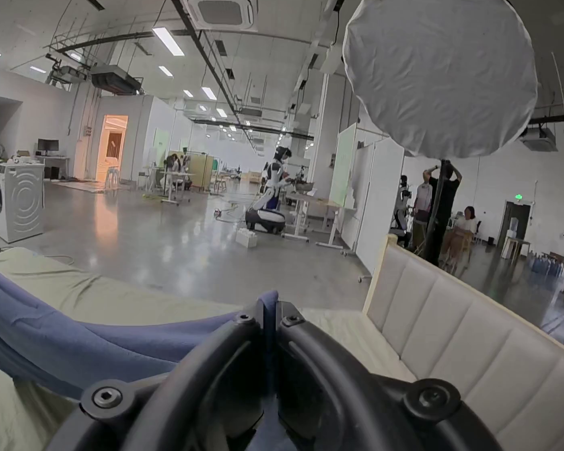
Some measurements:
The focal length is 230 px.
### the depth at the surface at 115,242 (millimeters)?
roughly 2307 mm

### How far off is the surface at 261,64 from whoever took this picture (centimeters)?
roughly 587.9 cm

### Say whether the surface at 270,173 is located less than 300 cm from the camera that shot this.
nope

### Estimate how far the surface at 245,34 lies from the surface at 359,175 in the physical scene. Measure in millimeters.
roughly 5032 mm

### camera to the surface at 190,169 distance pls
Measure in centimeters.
roughly 637.9 cm

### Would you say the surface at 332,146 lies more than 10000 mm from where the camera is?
nope

